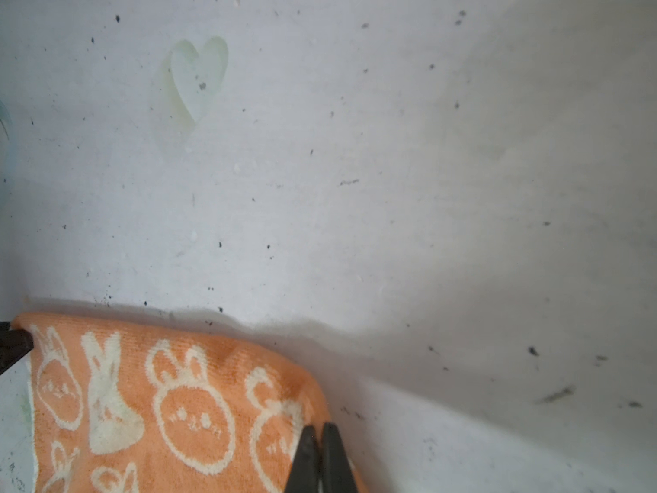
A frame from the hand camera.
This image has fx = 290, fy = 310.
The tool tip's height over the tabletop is 27 millimetres.
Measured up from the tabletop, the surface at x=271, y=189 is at 0 millimetres.
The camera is 109 millimetres above the tabletop.
